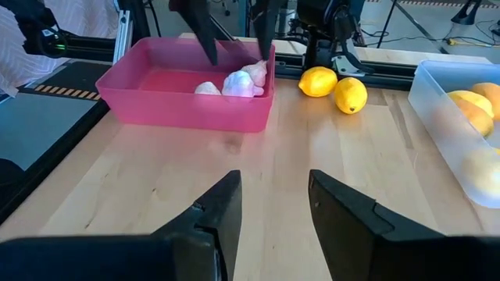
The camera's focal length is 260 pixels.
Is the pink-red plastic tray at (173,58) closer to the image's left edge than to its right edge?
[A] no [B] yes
[B] yes

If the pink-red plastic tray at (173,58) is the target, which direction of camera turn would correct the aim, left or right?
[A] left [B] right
[A] left

